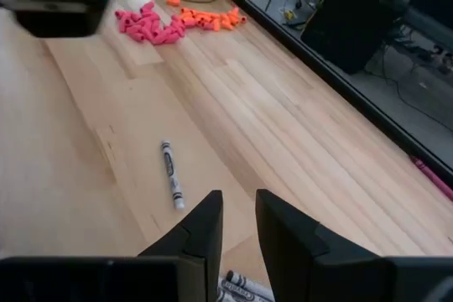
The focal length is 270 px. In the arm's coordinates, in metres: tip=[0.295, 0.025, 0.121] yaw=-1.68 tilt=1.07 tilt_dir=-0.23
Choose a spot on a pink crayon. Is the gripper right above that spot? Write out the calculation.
Pink crayon: pixel (425, 170)
Where the gripper would land: (190, 288)
Offset right in the image ≈ 0.325 m
Offset up in the image ≈ 0.171 m
Image right, in the arm's axes = (cos(yaw), sin(yaw)) = (cos(-1.68), sin(-1.68)) = (-0.109, -0.994)
Image up, in the arm's axes = (-sin(yaw), cos(yaw)) = (0.994, -0.109)
Move = offset right × image right + offset up × image up = 0.325 × (-0.109, -0.994) + 0.171 × (0.994, -0.109) = (0.135, -0.342) m
Target = tip + move = (0.295, 0.025) + (0.135, -0.342) = (0.430, -0.317) m
Distance to move = √(0.135² + (-0.342)²) = 0.368 m
Lined up (within 0.02 m)? 0.368 ≥ 0.02, so no
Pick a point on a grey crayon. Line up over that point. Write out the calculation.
Grey crayon: pixel (166, 146)
Where the gripper would land: (190, 288)
Offset right in the image ≈ -0.035 m
Offset up in the image ≈ 0.138 m
Image right, in the arm's axes = (cos(yaw), sin(yaw)) = (cos(-1.68), sin(-1.68)) = (-0.109, -0.994)
Image up, in the arm's axes = (-sin(yaw), cos(yaw)) = (0.994, -0.109)
Move = offset right × image right + offset up × image up = -0.035 × (-0.109, -0.994) + 0.138 × (0.994, -0.109) = (0.141, 0.020) m
Target = tip + move = (0.295, 0.025) + (0.141, 0.020) = (0.436, 0.045) m
Distance to move = √(0.141² + 0.020²) = 0.142 m
Lined up already (within 0.02 m)? 0.142 ≥ 0.02, so no
